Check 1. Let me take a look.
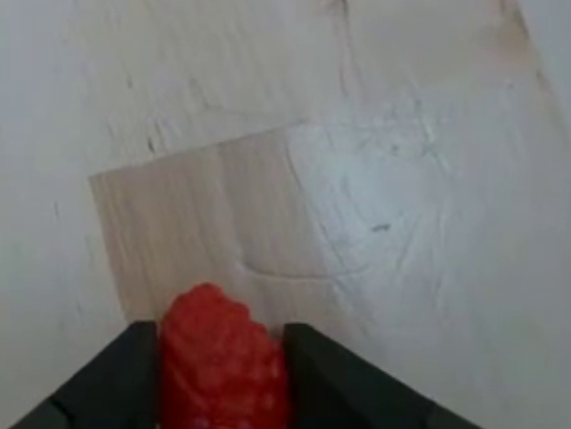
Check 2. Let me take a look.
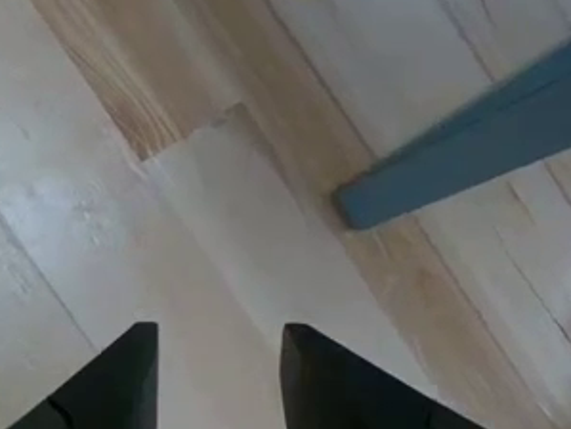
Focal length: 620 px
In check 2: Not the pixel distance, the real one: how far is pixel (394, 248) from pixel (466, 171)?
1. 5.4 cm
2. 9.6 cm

1

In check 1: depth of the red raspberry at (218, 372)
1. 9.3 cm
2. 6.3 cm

1

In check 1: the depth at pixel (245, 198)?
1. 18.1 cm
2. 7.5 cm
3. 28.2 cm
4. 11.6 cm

4

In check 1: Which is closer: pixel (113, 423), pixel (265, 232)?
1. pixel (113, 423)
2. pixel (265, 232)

1

